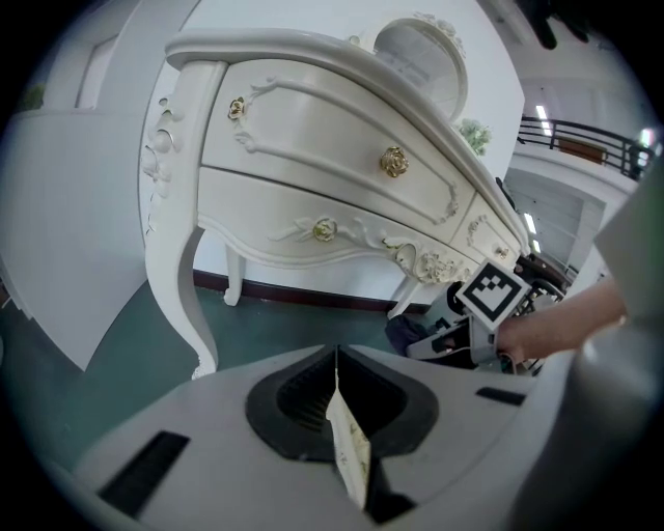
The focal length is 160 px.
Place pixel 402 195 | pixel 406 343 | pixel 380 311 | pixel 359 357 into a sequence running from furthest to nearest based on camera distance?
pixel 380 311, pixel 406 343, pixel 402 195, pixel 359 357

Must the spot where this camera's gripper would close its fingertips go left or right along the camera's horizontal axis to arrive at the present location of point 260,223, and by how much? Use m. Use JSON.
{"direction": "left", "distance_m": 0.087}

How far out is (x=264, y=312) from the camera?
69.5cm

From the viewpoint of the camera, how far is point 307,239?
17.5 cm

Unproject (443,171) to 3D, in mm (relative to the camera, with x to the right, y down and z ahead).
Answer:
(157, -137, 179)

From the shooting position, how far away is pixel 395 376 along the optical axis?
0.063m

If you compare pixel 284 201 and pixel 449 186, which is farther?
pixel 449 186

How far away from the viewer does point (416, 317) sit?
3.612 feet

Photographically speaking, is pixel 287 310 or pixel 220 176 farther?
pixel 287 310

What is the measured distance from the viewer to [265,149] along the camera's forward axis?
11.5 centimetres

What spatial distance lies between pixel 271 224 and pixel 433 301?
134.2 cm

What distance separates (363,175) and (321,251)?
0.101 m

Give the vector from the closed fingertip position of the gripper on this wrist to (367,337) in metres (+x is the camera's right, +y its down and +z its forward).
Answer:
(0.172, 0.348, 0.700)

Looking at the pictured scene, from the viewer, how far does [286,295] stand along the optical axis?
77.4 cm

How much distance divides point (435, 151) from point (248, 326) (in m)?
0.805

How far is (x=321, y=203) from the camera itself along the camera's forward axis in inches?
6.23

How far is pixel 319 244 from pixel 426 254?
196 mm

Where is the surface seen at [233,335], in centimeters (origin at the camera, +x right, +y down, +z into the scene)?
(-42.2, 29.2, 55.0)

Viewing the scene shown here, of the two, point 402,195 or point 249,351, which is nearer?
point 402,195

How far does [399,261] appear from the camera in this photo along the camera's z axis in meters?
0.245

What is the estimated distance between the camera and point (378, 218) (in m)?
0.193

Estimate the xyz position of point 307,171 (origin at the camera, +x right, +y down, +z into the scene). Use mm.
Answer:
(-27, -91, 136)

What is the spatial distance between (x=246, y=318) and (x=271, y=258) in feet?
2.022

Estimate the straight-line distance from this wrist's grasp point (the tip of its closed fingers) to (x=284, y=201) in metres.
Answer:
0.137

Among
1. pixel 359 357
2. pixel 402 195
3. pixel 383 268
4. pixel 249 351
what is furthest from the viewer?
pixel 383 268

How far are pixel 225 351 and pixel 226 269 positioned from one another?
1.176 feet

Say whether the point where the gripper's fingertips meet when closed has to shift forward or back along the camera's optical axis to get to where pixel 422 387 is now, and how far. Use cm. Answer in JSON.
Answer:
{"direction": "back", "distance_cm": 5.8}
